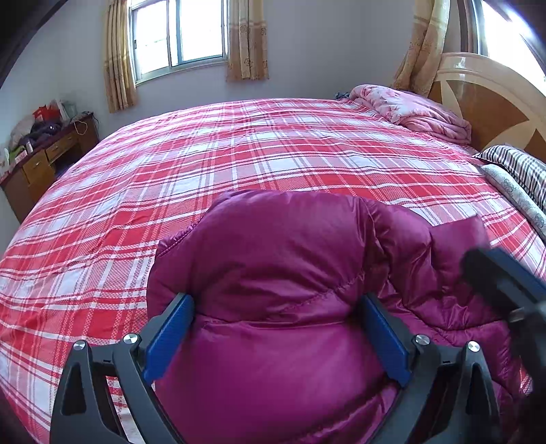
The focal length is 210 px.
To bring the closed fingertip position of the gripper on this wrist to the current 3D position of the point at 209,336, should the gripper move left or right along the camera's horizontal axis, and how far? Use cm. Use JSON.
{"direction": "left", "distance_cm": 3.6}

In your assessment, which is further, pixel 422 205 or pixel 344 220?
pixel 422 205

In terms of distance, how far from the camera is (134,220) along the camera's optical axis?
264mm

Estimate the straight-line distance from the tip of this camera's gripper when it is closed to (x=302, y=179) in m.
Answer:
0.23

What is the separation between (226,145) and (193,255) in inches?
15.11

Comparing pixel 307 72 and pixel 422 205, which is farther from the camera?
pixel 307 72

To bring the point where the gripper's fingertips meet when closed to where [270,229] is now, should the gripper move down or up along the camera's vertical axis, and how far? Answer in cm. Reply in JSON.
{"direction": "up", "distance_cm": 3.8}

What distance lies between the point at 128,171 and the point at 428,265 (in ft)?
1.78

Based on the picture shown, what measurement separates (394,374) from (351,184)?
29.0 centimetres

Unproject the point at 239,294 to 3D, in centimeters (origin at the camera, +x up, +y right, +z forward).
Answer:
(-3.3, -2.0, 11.2)

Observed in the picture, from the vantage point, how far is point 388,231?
12.5cm

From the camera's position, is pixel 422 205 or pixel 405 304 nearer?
pixel 405 304

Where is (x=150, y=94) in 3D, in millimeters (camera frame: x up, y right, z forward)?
(1347, -1196, 1418)

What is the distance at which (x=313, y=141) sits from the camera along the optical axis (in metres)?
0.44

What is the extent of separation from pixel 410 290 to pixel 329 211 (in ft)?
0.27

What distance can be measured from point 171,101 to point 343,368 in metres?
2.21

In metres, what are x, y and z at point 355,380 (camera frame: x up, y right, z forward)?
(-0.075, 0.041, 0.084)

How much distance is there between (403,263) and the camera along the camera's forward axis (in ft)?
0.41

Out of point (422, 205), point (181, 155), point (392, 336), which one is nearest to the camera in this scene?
point (392, 336)

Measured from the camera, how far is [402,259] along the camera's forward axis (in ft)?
0.41

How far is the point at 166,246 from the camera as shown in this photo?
0.13 m

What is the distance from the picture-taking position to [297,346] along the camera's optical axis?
99mm

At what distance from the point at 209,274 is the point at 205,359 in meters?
0.05

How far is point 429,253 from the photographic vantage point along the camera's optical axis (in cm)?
12.3

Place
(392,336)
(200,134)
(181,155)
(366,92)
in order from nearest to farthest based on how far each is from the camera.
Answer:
(392,336) → (181,155) → (200,134) → (366,92)

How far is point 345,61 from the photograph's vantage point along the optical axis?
1.41m

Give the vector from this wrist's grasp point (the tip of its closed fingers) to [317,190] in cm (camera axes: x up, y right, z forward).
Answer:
(10.0, 6.2, 16.7)
